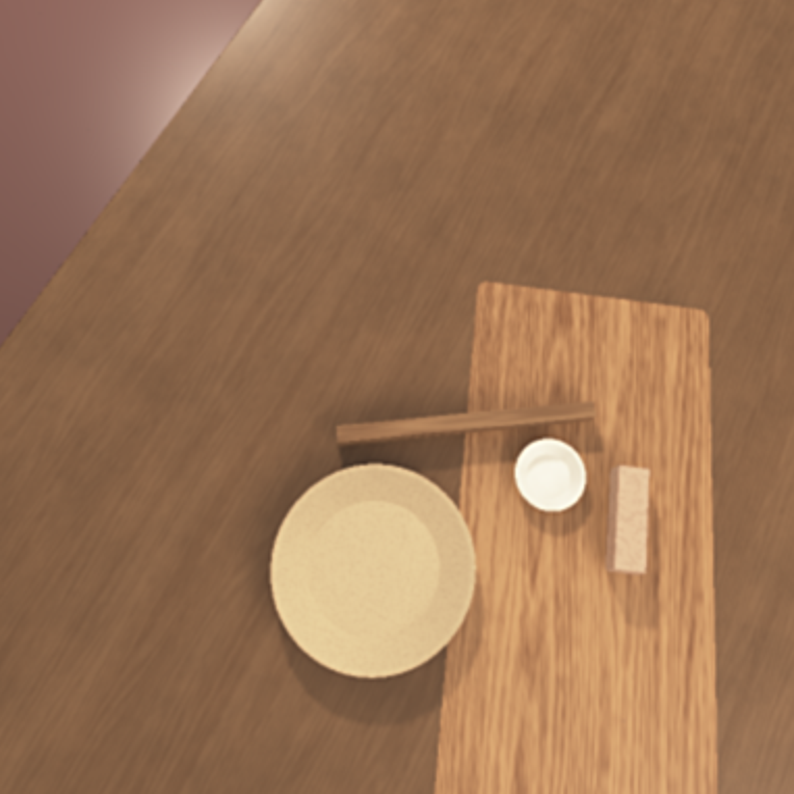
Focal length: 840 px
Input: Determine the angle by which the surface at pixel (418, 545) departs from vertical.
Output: 90°.
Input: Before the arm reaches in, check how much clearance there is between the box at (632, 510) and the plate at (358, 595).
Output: 0.111 m.
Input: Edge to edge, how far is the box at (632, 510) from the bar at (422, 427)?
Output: 0.045 m.
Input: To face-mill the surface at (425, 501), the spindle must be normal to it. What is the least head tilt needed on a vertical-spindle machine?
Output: 28°.
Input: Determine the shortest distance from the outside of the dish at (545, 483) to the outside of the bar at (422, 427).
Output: 0.015 m.
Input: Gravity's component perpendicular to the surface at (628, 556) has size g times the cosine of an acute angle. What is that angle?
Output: 0°.
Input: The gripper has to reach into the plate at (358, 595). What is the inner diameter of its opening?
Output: 0.156 m.
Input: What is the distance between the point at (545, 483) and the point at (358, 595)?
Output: 0.179 m.
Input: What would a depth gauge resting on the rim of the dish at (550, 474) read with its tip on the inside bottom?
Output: 0.009 m.
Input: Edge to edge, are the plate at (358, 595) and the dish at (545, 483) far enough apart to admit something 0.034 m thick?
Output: Yes.
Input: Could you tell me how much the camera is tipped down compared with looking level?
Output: 75°.
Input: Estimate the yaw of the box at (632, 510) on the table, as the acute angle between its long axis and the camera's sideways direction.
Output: 82°.
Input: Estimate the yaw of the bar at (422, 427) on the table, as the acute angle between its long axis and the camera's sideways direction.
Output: 6°.
